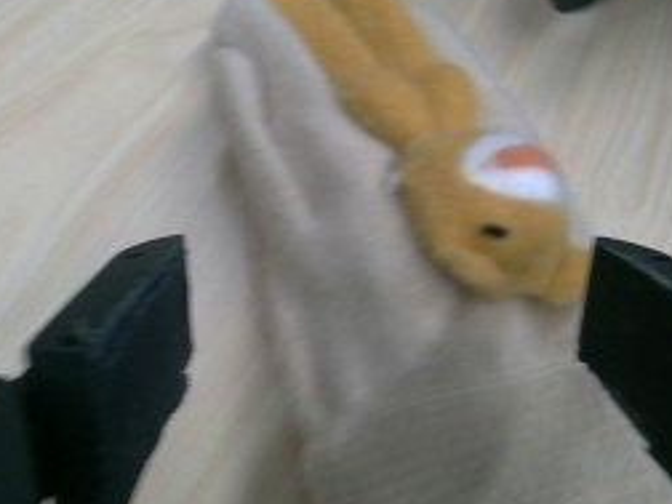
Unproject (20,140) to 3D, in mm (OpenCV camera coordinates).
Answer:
(-99, -35, 180)

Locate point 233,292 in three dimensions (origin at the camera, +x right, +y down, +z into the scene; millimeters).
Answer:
(-30, 12, 168)

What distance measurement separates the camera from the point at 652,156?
8.35 inches

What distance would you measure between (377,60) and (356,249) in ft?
0.198

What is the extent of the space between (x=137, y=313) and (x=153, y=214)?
0.342ft

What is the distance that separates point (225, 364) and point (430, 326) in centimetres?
5.7

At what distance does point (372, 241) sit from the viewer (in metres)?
0.147

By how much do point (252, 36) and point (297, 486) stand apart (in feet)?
0.428

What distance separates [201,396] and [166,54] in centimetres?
12.1

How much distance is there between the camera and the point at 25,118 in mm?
184

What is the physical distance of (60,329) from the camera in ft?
0.229

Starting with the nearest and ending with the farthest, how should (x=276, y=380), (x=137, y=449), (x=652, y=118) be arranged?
1. (x=137, y=449)
2. (x=276, y=380)
3. (x=652, y=118)

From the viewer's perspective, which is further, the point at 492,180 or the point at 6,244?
the point at 6,244

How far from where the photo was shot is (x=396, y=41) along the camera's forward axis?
0.172 meters

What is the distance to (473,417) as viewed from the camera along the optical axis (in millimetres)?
137

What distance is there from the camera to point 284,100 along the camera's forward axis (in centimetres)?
16.7

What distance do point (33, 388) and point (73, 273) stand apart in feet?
0.343

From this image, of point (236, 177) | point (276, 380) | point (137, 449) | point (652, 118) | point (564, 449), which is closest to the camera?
point (137, 449)

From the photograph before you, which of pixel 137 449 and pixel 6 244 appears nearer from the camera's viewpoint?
pixel 137 449

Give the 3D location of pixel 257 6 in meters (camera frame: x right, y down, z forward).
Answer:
(-0.025, -0.077, 0.179)

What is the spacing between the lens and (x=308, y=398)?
5.97 inches

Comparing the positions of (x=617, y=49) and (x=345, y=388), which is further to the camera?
(x=617, y=49)

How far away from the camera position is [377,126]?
0.156 metres
